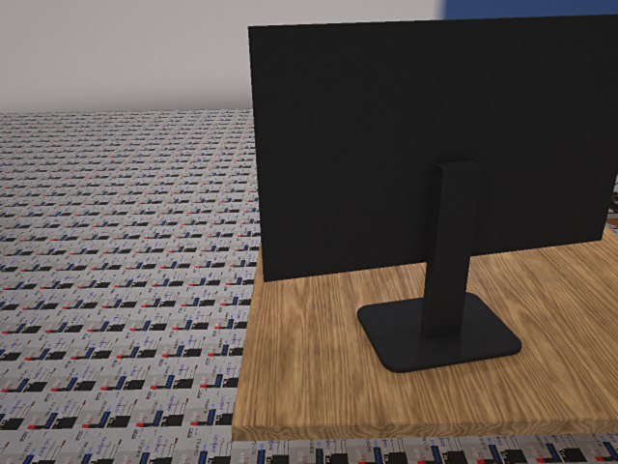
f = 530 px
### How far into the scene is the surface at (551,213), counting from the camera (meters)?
It's about 0.790 m away.

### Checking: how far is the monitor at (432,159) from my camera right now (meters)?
I'd say 0.710 m.

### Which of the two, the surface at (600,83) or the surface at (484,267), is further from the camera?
I'd go with the surface at (484,267).

